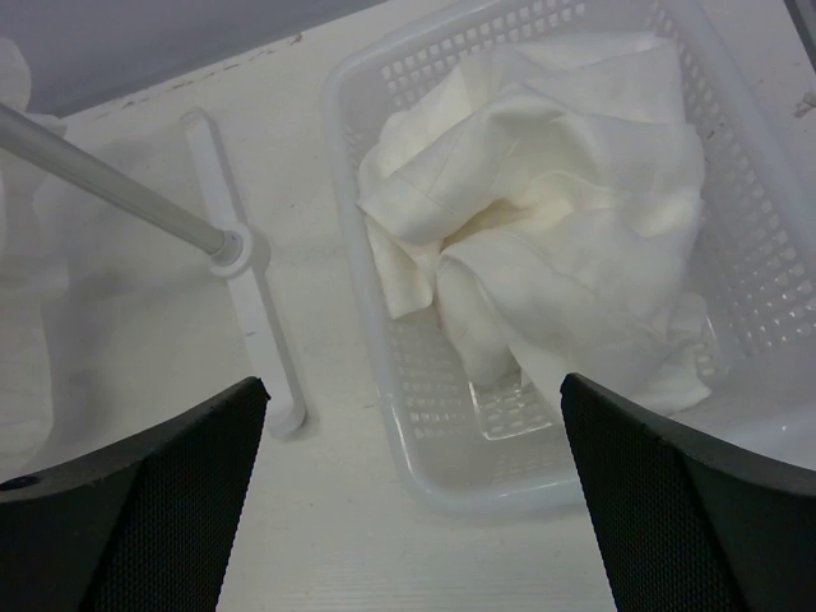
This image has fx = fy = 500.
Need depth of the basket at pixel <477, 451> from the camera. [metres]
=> roughly 0.358 m
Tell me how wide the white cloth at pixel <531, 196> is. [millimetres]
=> roughly 201 mm
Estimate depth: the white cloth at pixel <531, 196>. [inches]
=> roughly 13.2 in
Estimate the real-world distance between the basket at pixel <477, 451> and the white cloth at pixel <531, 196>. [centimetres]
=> roughly 18.1 cm
